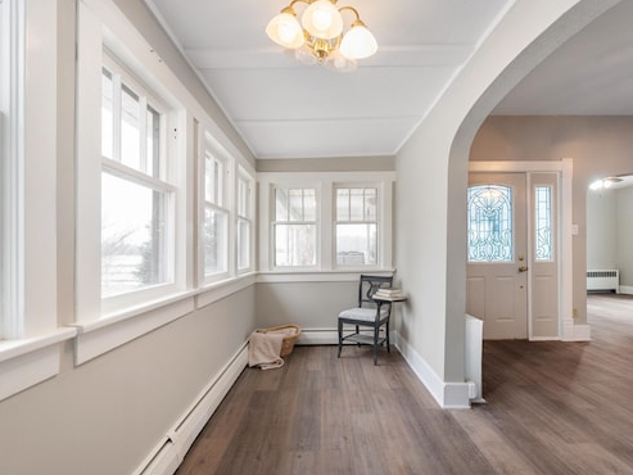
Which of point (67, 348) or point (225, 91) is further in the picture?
point (225, 91)

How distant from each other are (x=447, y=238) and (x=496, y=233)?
6.60 ft

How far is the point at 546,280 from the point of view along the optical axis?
370cm

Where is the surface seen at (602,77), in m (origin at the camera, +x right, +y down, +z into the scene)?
(2.70, -1.49, 2.76)

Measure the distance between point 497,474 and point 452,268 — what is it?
1.25 metres

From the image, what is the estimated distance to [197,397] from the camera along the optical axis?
6.59 ft

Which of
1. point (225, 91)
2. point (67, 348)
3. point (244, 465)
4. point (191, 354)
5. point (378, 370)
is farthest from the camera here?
point (378, 370)

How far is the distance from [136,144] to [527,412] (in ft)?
9.98

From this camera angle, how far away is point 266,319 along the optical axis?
3.85m

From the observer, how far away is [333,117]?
9.25 feet

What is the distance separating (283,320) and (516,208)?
329 centimetres

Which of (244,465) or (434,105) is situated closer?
(244,465)

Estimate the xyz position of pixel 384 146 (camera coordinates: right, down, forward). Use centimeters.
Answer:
(83, -107, 362)

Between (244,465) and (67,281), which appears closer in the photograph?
(67,281)

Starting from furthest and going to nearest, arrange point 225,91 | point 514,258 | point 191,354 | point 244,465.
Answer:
1. point 514,258
2. point 225,91
3. point 191,354
4. point 244,465

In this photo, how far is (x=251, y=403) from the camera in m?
2.32

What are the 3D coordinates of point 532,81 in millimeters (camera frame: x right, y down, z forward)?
(2076, -1488, 2846)

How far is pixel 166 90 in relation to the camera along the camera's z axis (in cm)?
169

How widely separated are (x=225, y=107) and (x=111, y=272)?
1.79m

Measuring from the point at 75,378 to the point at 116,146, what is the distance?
0.95 m

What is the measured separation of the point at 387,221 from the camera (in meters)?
3.83

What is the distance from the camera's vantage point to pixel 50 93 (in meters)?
0.98

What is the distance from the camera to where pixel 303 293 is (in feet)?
12.7
